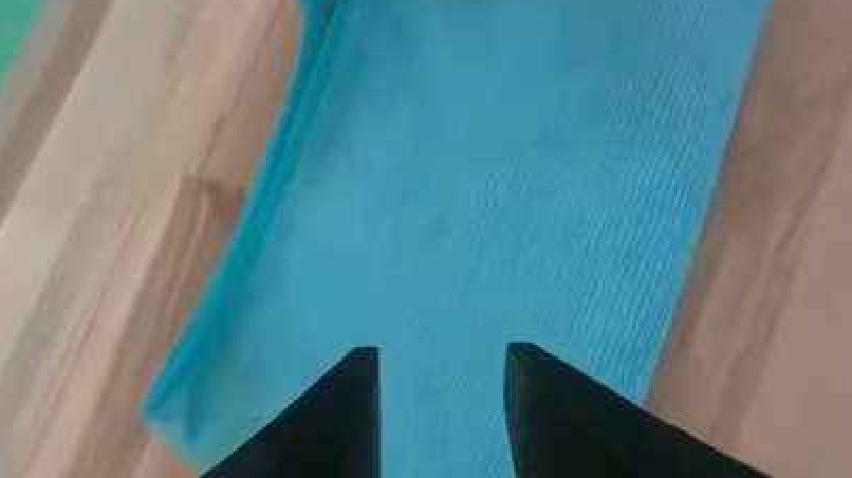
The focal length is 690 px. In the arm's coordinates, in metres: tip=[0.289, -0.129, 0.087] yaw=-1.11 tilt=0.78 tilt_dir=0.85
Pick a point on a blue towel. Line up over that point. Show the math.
Blue towel: at (474, 216)
Spot straight below the gripper: (535, 439)
Offset right in the image ≈ -0.014 m
Offset up in the image ≈ 0.072 m
Image right, in the arm's axes = (cos(yaw), sin(yaw)) = (cos(-1.11), sin(-1.11)) = (0.445, -0.896)
Image up, in the arm's axes = (-sin(yaw), cos(yaw)) = (0.896, 0.445)
Move = offset right × image right + offset up × image up = -0.014 × (0.445, -0.896) + 0.072 × (0.896, 0.445) = (0.058, 0.045) m
Goal = tip + move = (0.289, -0.129) + (0.058, 0.045) = (0.347, -0.084) m
Distance to move = √(0.058² + 0.045²) = 0.073 m
Lined up to begin with (within 0.02 m)? 0.073 ≥ 0.02, so no
